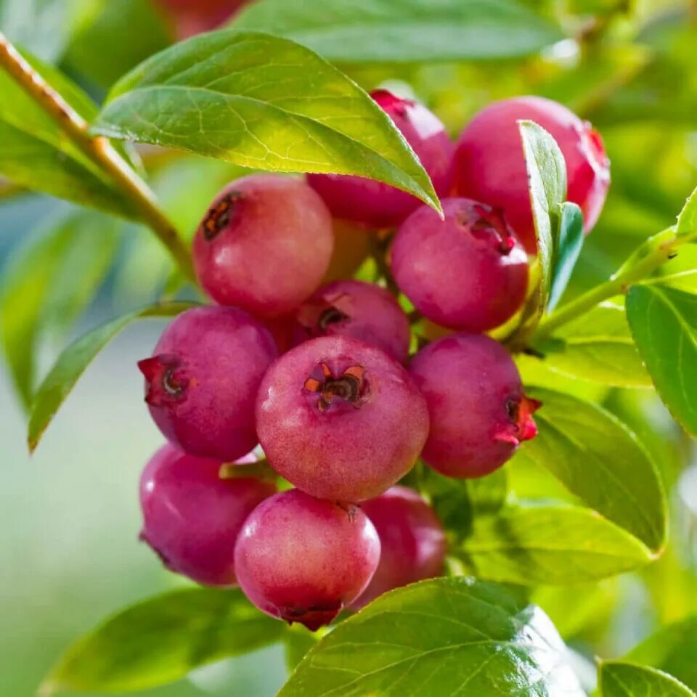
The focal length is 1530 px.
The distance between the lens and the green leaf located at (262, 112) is 12.5 cm.
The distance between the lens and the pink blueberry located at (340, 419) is 11.7 cm.
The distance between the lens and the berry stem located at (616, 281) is 13.0 cm.
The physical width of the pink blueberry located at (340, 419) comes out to 1.3 cm.
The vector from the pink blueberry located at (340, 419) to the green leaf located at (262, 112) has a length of 2.7 cm.
